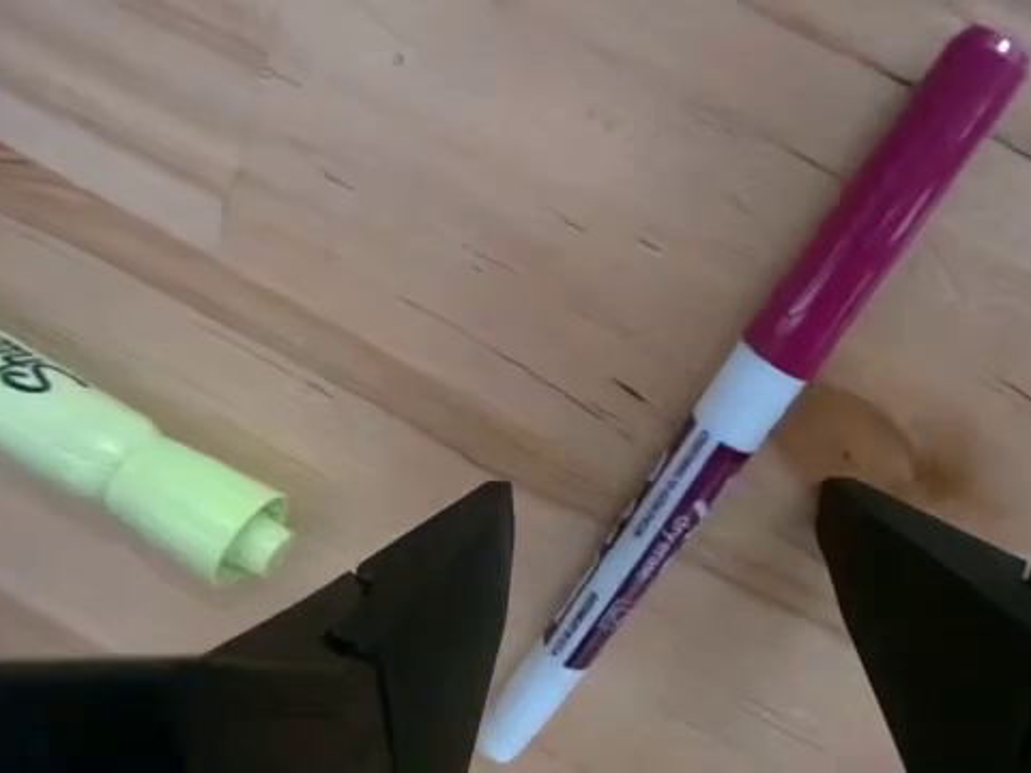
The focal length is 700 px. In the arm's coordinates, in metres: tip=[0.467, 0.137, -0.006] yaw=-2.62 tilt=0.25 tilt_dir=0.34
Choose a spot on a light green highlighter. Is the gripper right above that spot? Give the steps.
Light green highlighter: pixel (95, 439)
Where the gripper would land: (679, 505)
Error right in the picture ≈ -0.092 m
Error up in the picture ≈ 0.009 m
Picture right, in the arm's axes = (cos(yaw), sin(yaw)) = (cos(-2.62), sin(-2.62)) = (-0.867, -0.498)
Picture up, in the arm's axes = (-sin(yaw), cos(yaw)) = (0.498, -0.867)
Move = error right * picture right + error up * picture up = -0.092 * (-0.867, -0.498) + 0.009 * (0.498, -0.867) = (0.084, 0.038) m
New position = tip + move = (0.467, 0.137) + (0.084, 0.038) = (0.551, 0.175) m
Distance to move = sqrt(0.084^2 + 0.038^2) = 0.092 m
Lined up (within 0.02 m)? 0.092 >= 0.02, so no
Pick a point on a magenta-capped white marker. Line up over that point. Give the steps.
Magenta-capped white marker: pixel (772, 391)
Where the gripper would land: (679, 505)
Error right in the picture ≈ 0.013 m
Error up in the picture ≈ 0.024 m
Picture right, in the arm's axes = (cos(yaw), sin(yaw)) = (cos(-2.62), sin(-2.62)) = (-0.867, -0.498)
Picture up, in the arm's axes = (-sin(yaw), cos(yaw)) = (0.498, -0.867)
Move = error right * picture right + error up * picture up = 0.013 * (-0.867, -0.498) + 0.024 * (0.498, -0.867) = (0.001, -0.027) m
New position = tip + move = (0.467, 0.137) + (0.001, -0.027) = (0.468, 0.110) m
Distance to move = sqrt(0.001^2 + (-0.027)^2) = 0.027 m
Lined up before moving (within 0.02 m)? 0.027 >= 0.02, so no
